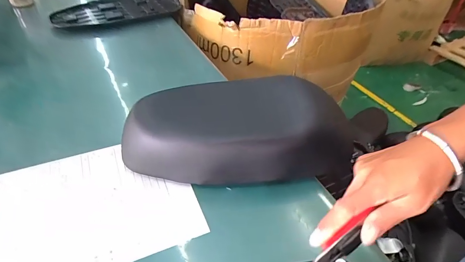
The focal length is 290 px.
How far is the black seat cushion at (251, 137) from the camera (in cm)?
47.4
